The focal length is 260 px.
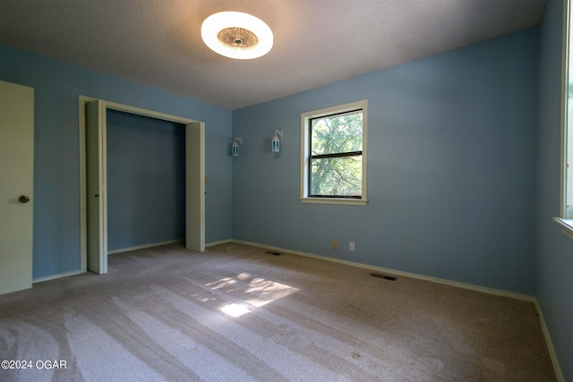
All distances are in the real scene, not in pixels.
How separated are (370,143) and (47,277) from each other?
4099mm

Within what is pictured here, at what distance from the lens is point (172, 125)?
16.0 feet

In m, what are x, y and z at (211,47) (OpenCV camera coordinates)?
(-0.66, -1.26, 2.31)

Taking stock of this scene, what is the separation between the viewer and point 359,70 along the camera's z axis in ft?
10.7

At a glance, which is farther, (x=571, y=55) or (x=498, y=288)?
(x=498, y=288)

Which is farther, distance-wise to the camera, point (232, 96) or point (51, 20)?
point (232, 96)

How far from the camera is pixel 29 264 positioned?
106 inches

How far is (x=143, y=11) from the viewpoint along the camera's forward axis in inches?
85.5

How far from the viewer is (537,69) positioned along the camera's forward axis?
2.36 metres

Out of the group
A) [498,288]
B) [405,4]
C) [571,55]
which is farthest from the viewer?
[498,288]

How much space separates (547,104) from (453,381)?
6.72ft

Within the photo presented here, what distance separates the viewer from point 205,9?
2.14 meters

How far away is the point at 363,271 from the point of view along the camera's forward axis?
3268 millimetres

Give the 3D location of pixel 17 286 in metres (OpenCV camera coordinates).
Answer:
(-2.67, 0.95, 2.61)

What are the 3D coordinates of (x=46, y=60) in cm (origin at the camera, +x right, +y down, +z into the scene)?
(-271, -147, 296)

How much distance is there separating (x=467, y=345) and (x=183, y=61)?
3721 millimetres

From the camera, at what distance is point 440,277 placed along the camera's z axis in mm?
2881

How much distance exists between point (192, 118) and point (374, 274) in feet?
12.1

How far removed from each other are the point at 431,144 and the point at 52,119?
4.30 meters

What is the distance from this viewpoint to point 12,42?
2.66 m

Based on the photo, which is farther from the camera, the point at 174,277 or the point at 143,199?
the point at 143,199

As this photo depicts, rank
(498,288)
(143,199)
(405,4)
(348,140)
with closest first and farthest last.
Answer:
(405,4) < (498,288) < (348,140) < (143,199)

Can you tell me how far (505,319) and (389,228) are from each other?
1.35 metres
